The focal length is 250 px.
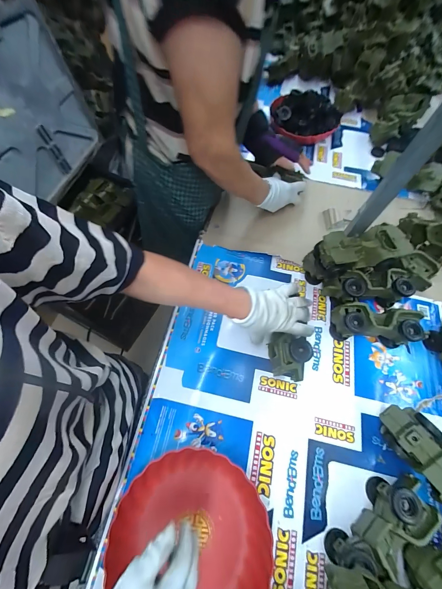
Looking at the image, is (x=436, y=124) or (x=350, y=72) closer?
(x=436, y=124)

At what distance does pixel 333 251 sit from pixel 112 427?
48.9cm

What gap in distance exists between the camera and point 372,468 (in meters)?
0.486

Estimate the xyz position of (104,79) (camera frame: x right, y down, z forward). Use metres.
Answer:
(-0.515, -0.951, 1.069)

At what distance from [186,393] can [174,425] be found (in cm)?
5.9

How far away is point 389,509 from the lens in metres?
0.419

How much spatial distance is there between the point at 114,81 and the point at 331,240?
1214 mm

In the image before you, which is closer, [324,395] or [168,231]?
[324,395]

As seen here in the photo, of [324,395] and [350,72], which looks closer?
[324,395]

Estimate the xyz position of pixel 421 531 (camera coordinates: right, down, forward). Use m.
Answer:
(0.295, 0.349, 0.393)

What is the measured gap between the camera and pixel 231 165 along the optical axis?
46.0 centimetres

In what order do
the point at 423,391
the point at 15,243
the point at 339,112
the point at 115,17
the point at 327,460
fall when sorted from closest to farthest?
the point at 15,243, the point at 115,17, the point at 327,460, the point at 423,391, the point at 339,112

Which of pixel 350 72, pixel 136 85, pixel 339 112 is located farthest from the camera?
pixel 350 72

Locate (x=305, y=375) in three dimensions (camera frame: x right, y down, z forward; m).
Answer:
(0.177, 0.170, 0.544)

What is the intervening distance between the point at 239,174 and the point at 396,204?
21.18 inches

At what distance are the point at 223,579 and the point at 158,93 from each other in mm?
779

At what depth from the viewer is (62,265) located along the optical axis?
0.228 metres

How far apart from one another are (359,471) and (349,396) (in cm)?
12.6

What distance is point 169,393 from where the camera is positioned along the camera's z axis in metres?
0.517

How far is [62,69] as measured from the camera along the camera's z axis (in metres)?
0.636

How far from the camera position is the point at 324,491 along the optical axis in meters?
0.469

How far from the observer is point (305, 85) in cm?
97.3

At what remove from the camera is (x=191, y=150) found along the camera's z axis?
43.0 centimetres
